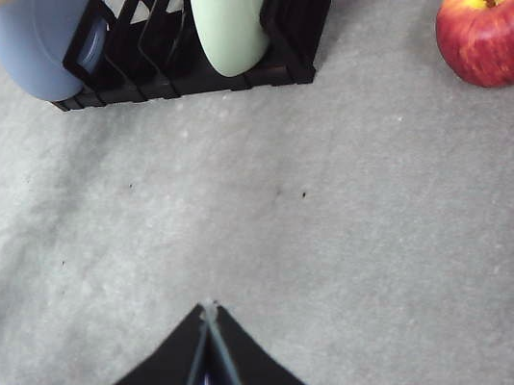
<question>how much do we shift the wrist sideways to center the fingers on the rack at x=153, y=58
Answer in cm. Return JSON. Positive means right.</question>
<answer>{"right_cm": -6.2}</answer>
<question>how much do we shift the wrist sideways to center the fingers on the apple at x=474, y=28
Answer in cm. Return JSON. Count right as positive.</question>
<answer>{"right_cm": 15.9}</answer>
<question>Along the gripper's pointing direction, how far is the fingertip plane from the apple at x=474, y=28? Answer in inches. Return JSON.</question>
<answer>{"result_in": 6.9}</answer>
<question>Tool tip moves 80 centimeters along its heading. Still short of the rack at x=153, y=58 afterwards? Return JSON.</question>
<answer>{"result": false}</answer>
